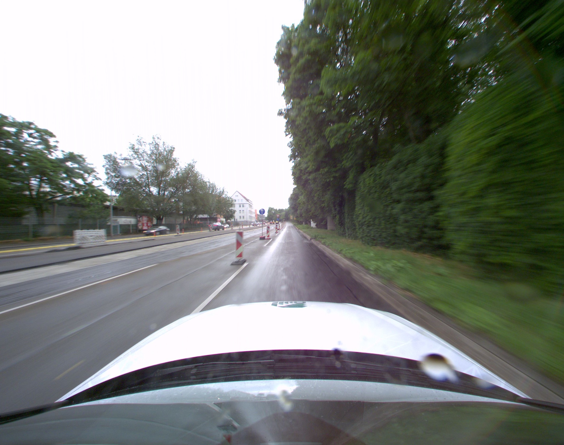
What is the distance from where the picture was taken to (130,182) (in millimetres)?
43387

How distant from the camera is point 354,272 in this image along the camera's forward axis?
602 centimetres

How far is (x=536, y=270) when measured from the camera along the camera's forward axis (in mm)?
3912

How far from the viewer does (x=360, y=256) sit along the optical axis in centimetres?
745

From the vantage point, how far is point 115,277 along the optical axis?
6.20 m

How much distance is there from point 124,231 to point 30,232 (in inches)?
493

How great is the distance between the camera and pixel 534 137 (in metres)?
3.71

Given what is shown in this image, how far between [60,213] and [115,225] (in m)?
11.3

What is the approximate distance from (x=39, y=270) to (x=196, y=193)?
43746mm

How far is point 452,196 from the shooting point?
505cm

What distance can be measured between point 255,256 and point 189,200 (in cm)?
4226

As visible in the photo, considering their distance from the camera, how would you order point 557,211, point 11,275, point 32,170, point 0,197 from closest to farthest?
point 557,211 → point 11,275 → point 0,197 → point 32,170

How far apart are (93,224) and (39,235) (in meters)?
7.13

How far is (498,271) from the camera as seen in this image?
4.41m

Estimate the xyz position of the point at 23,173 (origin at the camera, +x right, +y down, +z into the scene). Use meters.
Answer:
(-25.20, -4.54, 20.23)

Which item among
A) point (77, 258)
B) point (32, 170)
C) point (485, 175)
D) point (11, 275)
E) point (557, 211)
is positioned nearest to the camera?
point (557, 211)

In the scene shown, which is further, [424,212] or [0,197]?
[0,197]

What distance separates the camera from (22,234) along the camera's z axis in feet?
69.5

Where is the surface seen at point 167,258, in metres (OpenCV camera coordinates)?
(-5.34, 1.67, 9.50)

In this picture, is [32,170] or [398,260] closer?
[398,260]

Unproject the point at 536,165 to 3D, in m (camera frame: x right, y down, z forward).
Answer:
(4.46, -0.97, 3.75)

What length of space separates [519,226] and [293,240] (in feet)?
50.7

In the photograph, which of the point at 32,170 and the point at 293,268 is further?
the point at 32,170
